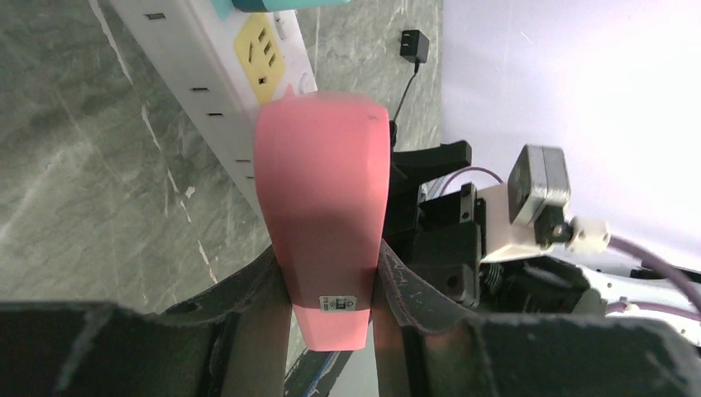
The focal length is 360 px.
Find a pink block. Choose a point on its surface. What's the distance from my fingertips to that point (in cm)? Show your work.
Where the fingertips would meet: at (334, 242), depth ≈ 14.9 cm
Pink block: at (322, 130), depth ≈ 8.4 cm
Ahead = object depth − fingertip depth = 8.4 − 14.9 = -6.5 cm
Right of the fingertips ≈ 0.0 cm
Down from the fingertips ≈ -3.4 cm
Straight-line distance = √(ahead² + right² + down²) = √((-6.5)² + 0.0² + (-3.4)²) = 7.3 cm
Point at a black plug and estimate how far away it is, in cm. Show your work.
Position in the image: (415, 40)
Opposite edges: (413, 63), (416, 30)
Size in the image = √((416 − 413)² + (63 − 30)²) = 33 px
Real size ≈ 4.4 cm
Depth = focal length × real size ÷ size in the image = 360 × 4.4 ÷ 33 = 48.0 cm
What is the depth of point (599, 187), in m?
0.720
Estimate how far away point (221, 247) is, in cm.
27.9
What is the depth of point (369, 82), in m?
0.443
